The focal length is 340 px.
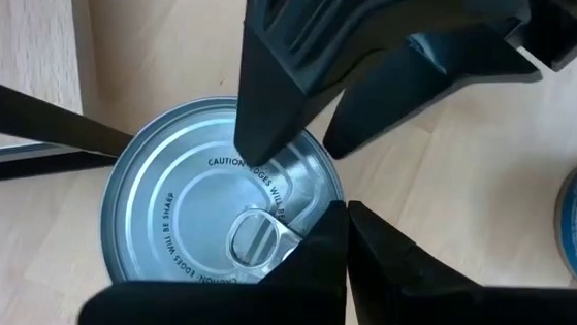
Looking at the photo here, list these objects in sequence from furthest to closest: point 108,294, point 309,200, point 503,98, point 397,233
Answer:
point 503,98 → point 309,200 → point 397,233 → point 108,294

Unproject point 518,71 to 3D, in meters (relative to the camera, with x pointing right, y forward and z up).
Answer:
(0.075, 0.105, 0.030)

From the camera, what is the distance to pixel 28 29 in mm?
109

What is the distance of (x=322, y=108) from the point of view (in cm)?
8.1

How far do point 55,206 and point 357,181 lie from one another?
13.0cm

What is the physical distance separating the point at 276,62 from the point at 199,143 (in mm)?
48

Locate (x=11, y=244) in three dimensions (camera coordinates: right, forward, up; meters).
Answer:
(-0.112, 0.140, -0.033)

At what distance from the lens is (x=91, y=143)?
4.38 inches

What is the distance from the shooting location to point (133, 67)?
5.98 inches

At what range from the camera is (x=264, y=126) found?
89mm

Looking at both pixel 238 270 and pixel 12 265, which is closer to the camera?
pixel 238 270

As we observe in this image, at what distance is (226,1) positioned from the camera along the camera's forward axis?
0.16m

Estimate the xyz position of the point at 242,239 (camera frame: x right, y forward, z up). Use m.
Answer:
(-0.015, 0.108, -0.025)

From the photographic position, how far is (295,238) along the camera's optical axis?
0.10 metres

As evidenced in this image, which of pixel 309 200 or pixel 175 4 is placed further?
pixel 175 4

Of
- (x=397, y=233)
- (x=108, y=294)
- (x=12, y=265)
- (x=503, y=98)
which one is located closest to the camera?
(x=108, y=294)

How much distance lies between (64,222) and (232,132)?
88mm

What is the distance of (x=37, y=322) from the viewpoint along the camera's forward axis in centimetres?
13.7

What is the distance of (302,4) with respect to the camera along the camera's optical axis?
6.8 cm

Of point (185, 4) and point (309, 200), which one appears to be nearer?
point (309, 200)

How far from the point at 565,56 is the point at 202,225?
0.13 meters

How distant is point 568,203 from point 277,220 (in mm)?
145

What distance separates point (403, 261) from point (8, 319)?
0.16 m
